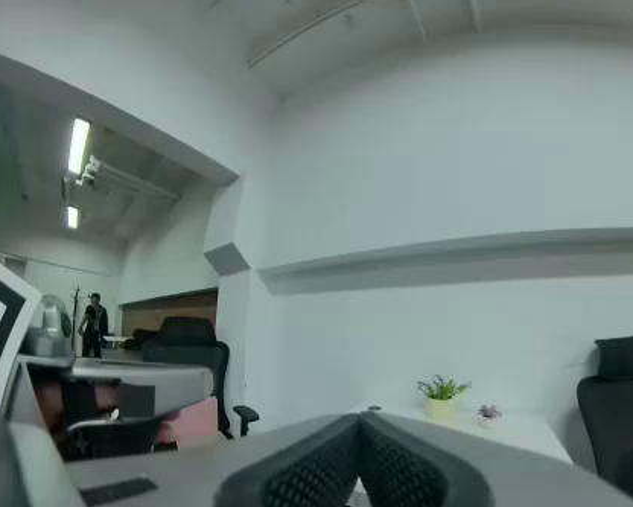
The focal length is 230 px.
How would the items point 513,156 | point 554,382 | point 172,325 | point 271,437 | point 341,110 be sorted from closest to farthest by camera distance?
point 271,437 → point 554,382 → point 513,156 → point 172,325 → point 341,110

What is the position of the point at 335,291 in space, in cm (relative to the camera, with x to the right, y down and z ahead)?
(10.4, 21.0, 126.2)

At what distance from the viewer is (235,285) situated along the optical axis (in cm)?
153.3

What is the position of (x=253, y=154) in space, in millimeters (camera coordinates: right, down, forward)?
(-501, -778, 1796)

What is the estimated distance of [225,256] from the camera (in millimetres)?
1519

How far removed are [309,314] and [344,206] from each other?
64.3 centimetres

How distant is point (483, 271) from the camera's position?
842mm

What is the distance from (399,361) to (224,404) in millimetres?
1166

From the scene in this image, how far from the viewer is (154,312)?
3.010 meters

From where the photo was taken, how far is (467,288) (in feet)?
2.823

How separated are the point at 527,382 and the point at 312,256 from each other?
1.168 metres

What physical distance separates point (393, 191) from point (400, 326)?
0.649 metres

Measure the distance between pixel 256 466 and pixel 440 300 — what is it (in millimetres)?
1047

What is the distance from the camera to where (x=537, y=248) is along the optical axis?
723 mm

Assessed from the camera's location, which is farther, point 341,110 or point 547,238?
point 341,110

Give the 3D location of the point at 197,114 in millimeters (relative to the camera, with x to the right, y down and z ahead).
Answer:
(-842, -978, 1487)

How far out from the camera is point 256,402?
123.1cm

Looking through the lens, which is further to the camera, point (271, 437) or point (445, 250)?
point (445, 250)

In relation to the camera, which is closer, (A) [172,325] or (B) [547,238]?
(B) [547,238]

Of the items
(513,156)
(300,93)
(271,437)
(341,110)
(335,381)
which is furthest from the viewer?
(300,93)

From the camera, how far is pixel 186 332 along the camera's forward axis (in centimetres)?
127.9

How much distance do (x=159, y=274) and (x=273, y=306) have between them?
2.210m

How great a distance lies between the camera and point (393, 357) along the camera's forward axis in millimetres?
958
